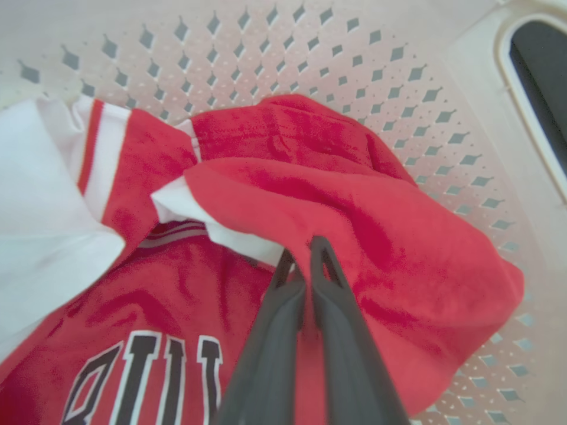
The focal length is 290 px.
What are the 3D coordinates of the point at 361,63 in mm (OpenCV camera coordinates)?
(34, -65, 125)

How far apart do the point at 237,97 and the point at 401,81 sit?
0.085 metres

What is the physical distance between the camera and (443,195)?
0.132 metres

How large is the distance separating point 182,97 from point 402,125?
0.106 m

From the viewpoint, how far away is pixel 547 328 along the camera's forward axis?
0.108 metres

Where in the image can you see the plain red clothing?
(361,236)

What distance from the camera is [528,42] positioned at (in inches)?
8.91

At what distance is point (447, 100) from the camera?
112mm

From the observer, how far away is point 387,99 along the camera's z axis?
129 mm

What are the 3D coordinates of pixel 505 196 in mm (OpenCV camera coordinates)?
(94, -7, 112)

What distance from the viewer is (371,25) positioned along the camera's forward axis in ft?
0.367

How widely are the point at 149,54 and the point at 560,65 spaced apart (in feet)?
0.998

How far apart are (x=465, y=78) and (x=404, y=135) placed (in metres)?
0.034

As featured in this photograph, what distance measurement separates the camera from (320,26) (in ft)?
0.391

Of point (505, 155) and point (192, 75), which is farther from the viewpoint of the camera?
point (192, 75)

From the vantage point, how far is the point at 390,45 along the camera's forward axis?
0.114 m

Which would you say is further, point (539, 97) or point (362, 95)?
point (539, 97)

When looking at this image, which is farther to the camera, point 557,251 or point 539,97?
point 539,97
